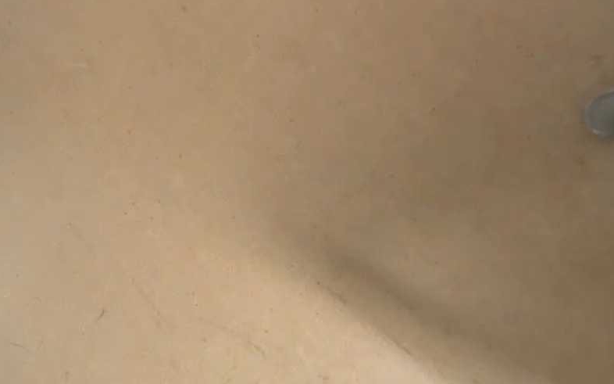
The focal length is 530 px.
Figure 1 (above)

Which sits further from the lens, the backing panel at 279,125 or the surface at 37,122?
surface at 37,122
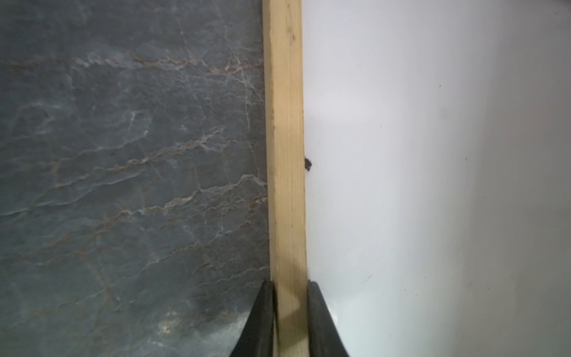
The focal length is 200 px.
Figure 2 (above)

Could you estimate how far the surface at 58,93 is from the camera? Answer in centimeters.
8
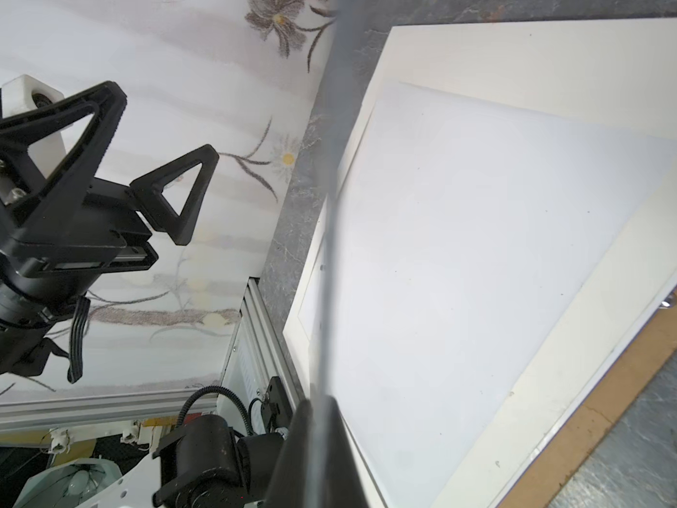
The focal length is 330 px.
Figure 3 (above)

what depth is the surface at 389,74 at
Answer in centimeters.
35
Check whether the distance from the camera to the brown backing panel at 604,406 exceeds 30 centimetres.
no
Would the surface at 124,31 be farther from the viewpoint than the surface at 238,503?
yes
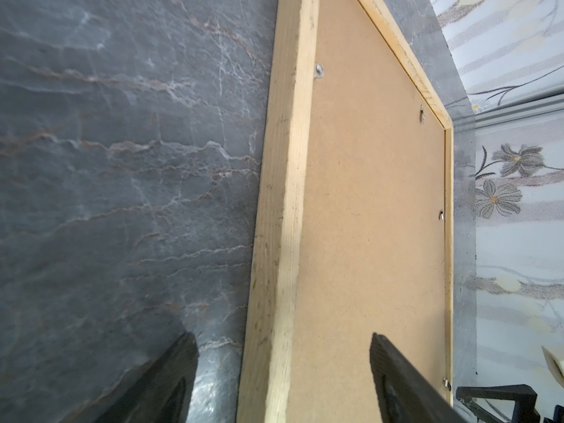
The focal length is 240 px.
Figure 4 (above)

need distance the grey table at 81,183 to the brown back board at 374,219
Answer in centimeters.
19
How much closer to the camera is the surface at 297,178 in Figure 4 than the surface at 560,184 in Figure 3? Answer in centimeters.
8
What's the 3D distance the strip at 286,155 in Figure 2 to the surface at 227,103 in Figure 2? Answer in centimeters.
4
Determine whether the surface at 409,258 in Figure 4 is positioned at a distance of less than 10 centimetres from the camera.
no
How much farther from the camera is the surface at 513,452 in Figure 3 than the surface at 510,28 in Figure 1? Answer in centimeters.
11
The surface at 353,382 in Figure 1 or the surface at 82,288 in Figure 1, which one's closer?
surface at 353,382 in Figure 1
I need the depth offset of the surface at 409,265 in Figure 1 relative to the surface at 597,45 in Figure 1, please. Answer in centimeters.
2
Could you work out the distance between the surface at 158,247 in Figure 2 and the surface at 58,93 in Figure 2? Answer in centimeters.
7
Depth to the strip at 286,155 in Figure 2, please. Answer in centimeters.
8
